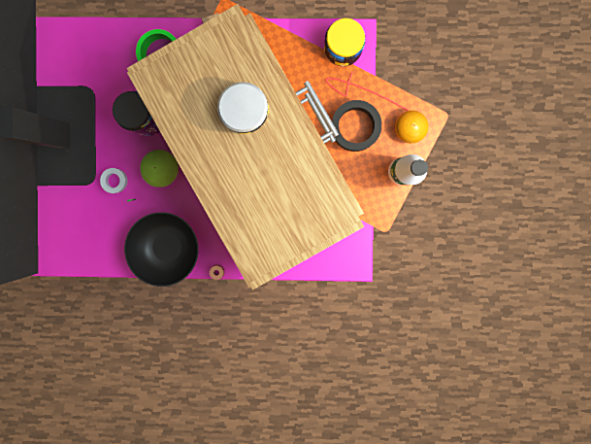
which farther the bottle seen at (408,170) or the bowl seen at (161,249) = bowl
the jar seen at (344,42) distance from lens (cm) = 128
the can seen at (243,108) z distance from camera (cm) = 107
